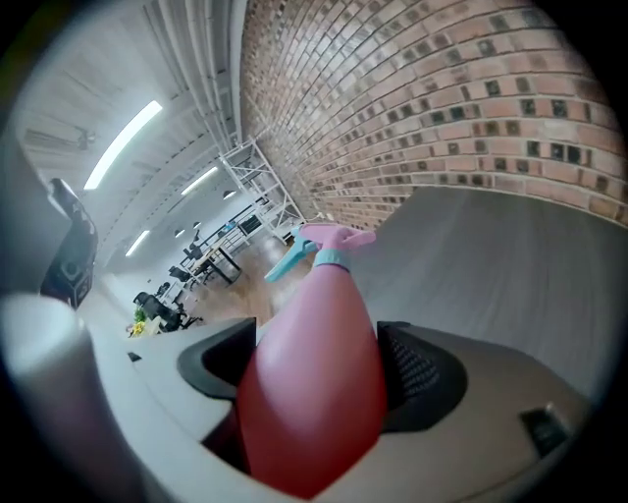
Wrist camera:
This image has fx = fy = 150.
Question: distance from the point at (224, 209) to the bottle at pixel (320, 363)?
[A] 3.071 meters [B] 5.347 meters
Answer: B

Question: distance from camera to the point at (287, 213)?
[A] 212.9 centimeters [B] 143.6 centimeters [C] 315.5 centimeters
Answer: C

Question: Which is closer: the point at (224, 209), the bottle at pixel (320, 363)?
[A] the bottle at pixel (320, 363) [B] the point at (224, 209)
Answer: A

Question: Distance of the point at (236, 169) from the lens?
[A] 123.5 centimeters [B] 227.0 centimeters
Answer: B

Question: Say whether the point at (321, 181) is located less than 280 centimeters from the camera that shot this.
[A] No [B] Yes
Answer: B

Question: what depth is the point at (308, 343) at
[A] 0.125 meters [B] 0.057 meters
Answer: B

